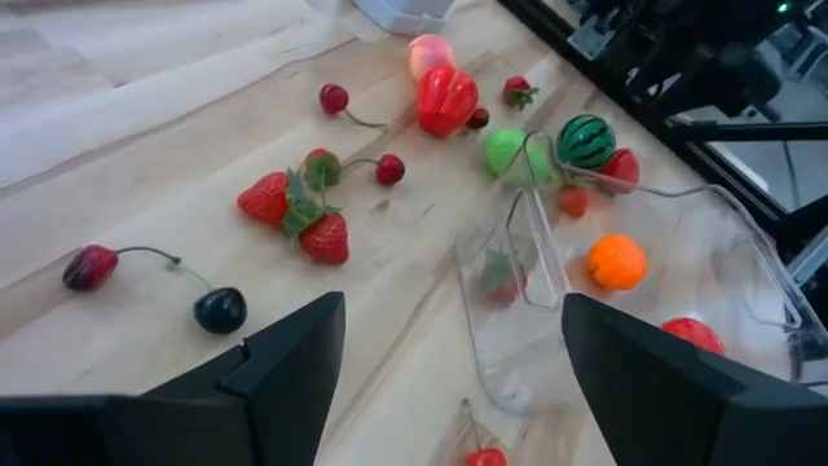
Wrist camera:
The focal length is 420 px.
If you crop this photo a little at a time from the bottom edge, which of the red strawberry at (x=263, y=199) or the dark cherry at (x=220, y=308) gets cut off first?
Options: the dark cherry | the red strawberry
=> the dark cherry
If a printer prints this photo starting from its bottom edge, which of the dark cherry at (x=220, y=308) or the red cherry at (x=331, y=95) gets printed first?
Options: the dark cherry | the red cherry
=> the dark cherry
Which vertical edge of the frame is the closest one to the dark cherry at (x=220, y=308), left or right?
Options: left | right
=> left
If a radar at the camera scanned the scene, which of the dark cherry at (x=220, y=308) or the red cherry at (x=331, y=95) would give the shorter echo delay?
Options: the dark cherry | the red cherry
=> the dark cherry
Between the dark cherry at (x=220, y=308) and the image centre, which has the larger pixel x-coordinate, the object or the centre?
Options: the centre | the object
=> the centre
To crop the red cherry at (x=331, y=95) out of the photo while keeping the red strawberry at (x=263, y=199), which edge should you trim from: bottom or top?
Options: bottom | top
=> top
